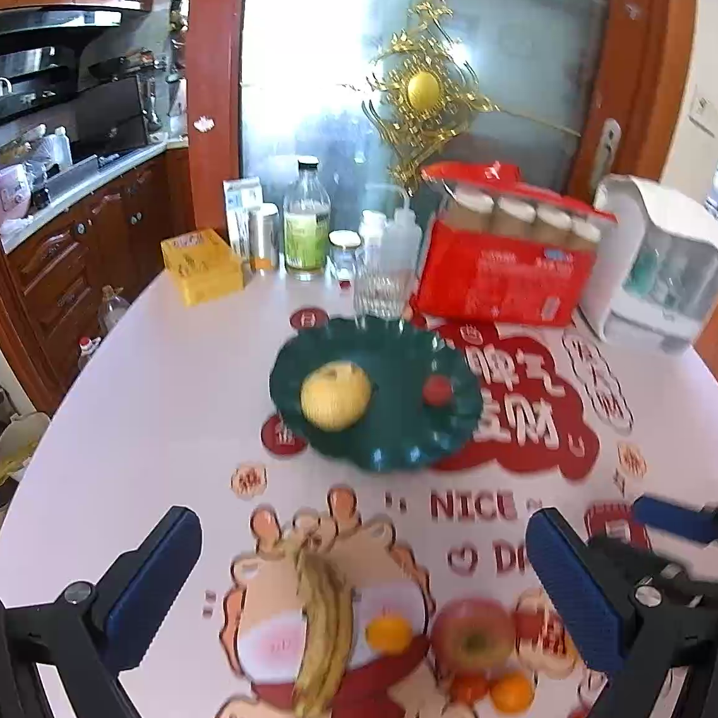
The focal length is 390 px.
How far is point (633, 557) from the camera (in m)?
0.126
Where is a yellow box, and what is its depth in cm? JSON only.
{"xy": [201, 264], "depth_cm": 55.0}
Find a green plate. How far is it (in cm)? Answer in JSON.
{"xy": [401, 432], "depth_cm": 41.4}
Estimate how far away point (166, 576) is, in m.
0.085
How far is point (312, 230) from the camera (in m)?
0.556
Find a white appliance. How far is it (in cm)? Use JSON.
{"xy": [668, 259], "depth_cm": 46.4}
